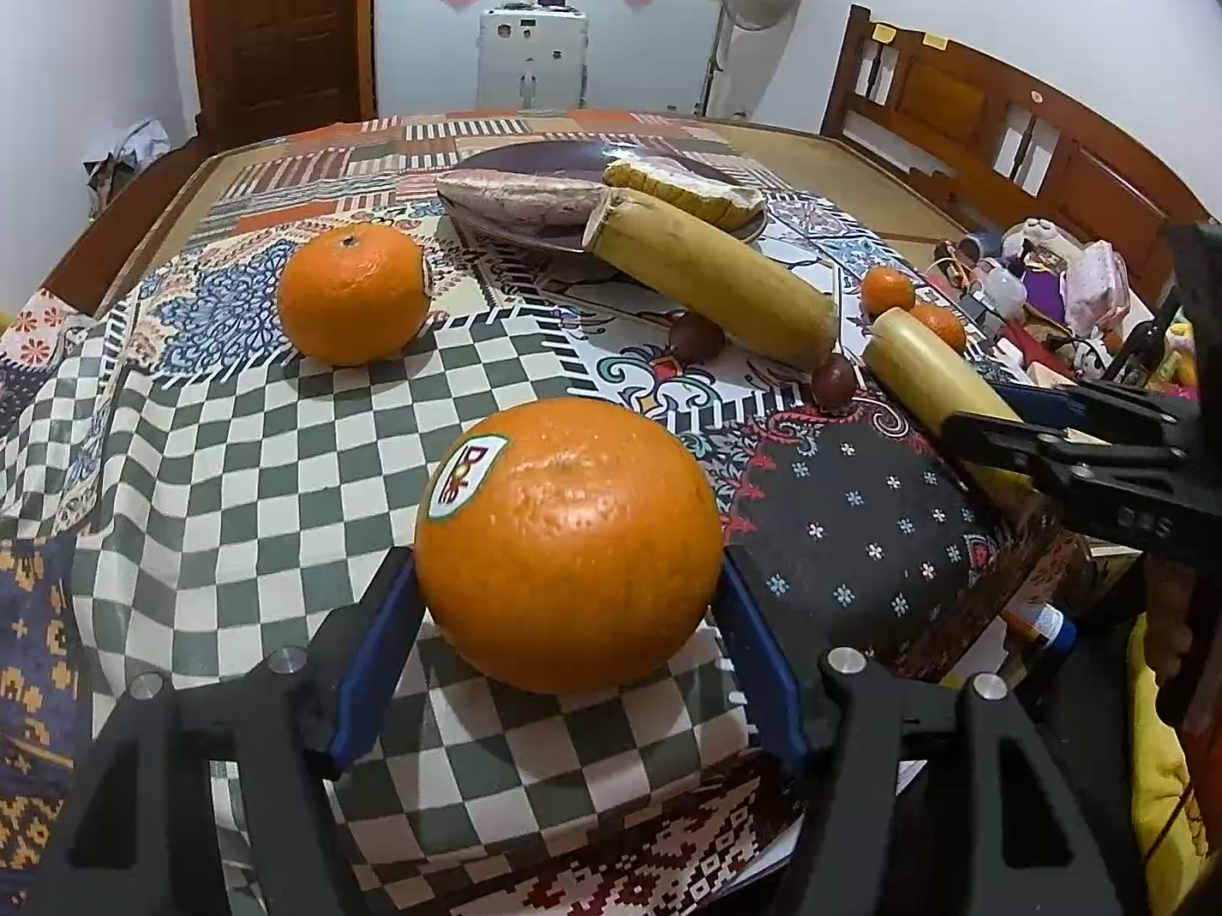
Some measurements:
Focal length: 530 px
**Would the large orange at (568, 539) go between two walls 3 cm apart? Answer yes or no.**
No.

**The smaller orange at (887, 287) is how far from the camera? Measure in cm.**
24.8 cm.

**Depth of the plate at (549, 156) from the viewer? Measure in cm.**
34.8 cm.

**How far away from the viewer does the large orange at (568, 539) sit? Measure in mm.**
89 mm.

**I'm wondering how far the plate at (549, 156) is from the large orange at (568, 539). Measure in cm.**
33.5 cm.

